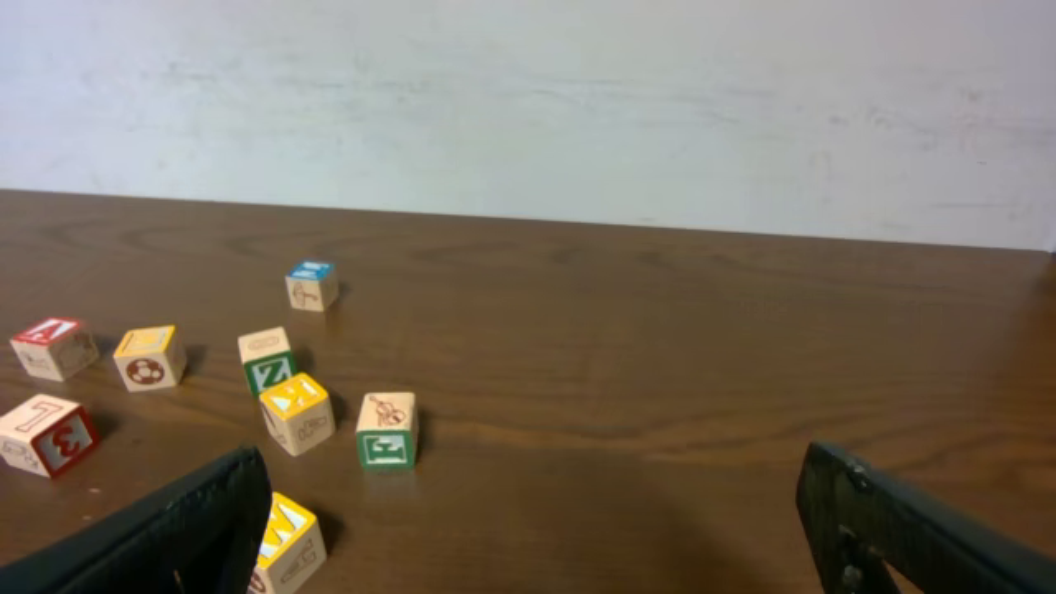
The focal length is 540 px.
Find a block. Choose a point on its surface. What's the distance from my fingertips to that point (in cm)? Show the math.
Where the fingertips would meet: pixel (521, 491), depth ≈ 9.5 cm
Block: pixel (56, 352), depth ≈ 34.5 cm
Ahead = object depth − fingertip depth = 34.5 − 9.5 = 25.0 cm
Right of the fingertips ≈ -30.3 cm
Down from the fingertips ≈ 0.2 cm
Straight-line distance = √(ahead² + right² + down²) = √(25.0² + (-30.3)² + 0.2²) = 39.3 cm
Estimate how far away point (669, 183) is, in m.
0.57
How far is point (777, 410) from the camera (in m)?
0.35
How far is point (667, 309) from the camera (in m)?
0.46
